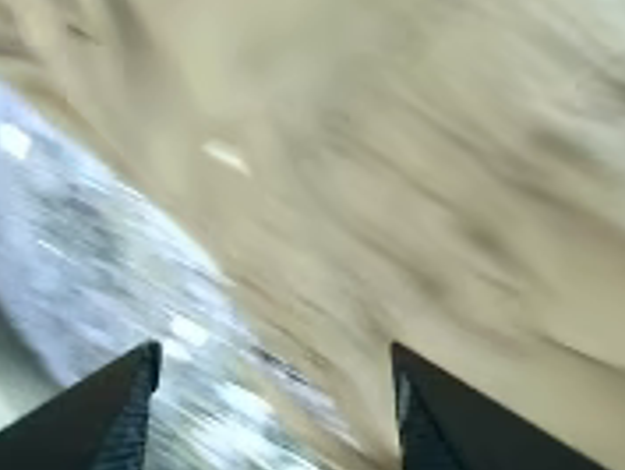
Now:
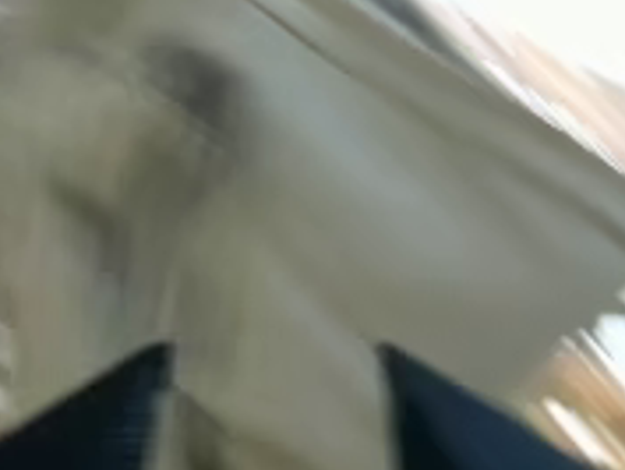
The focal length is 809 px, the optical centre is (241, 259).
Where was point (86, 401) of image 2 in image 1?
on the gripper
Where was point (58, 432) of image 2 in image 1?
on the gripper
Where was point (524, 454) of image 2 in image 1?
on the gripper
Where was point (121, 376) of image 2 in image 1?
on the gripper
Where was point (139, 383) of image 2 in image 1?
on the gripper
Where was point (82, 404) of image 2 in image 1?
on the gripper
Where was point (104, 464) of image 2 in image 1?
on the gripper
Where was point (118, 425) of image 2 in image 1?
on the gripper
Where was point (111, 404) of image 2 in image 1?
on the gripper
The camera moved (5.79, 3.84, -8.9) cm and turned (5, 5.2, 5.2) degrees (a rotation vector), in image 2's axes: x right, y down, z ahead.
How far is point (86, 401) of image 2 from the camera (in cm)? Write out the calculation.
Match in image 1: it moves with the camera, so can't triangulate
Depth ≈ 13.4 cm
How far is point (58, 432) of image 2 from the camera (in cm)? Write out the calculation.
Match in image 1: it moves with the camera, so can't triangulate
Depth ≈ 12.1 cm
